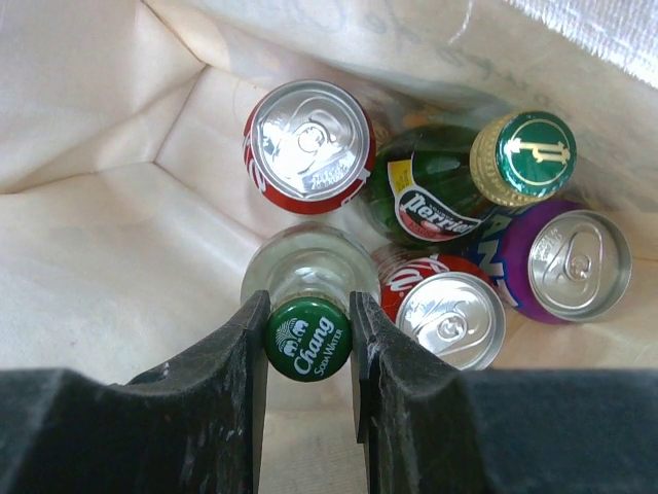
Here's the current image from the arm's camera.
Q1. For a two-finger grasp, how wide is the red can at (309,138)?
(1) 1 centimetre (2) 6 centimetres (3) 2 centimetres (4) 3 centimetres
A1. 2

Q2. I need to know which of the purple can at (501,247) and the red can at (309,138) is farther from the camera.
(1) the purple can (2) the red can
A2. 1

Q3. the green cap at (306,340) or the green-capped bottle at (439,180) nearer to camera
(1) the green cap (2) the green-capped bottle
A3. 1

